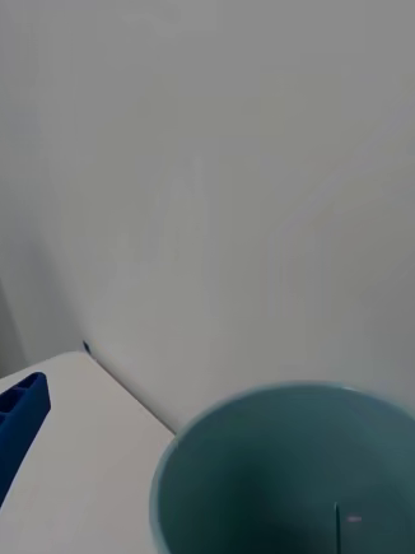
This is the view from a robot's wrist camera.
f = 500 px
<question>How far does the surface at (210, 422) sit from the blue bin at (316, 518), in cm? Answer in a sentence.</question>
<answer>Taking depth into account, the blue bin at (316, 518) and the surface at (210, 422) are 12.7 centimetres apart.</answer>
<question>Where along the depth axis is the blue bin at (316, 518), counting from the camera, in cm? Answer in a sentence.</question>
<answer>The z-distance from the camera to the blue bin at (316, 518) is 37.8 centimetres.</answer>
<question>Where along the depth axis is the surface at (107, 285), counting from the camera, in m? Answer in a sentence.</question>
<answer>Measured from the camera, the surface at (107, 285) is 0.724 metres away.</answer>
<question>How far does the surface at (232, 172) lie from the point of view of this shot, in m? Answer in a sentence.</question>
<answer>The surface at (232, 172) lies at roughly 0.405 metres from the camera.</answer>
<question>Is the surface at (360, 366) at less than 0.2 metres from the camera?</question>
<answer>Nope</answer>
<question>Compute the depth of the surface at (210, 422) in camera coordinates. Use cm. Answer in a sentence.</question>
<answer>From where the picture was taken, the surface at (210, 422) is about 32.8 centimetres away.</answer>
